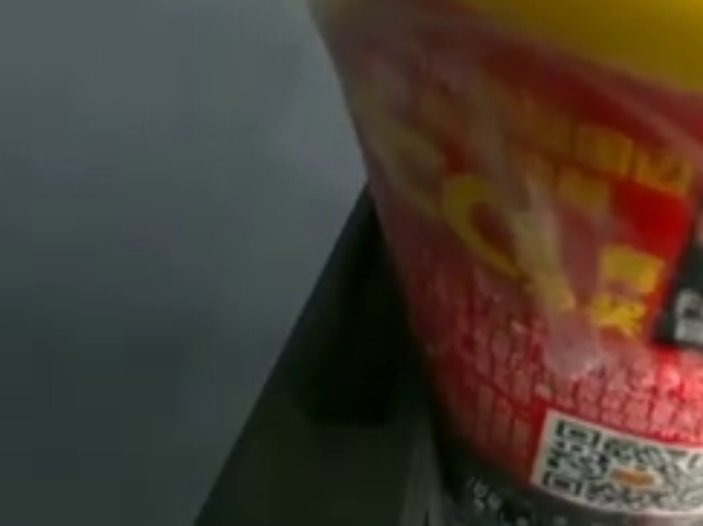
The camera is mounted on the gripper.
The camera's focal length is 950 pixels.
What's the distance from my viewpoint to point (39, 437) (centimeters)? Format: JSON
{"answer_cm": 23.4}
Which is the closer of the two, point (128, 434) or point (53, 24)? Format: JSON
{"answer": "point (128, 434)"}
What's the spatial distance between point (273, 93) and point (73, 59) (centimeters)? Format: JSON
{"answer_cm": 5.7}
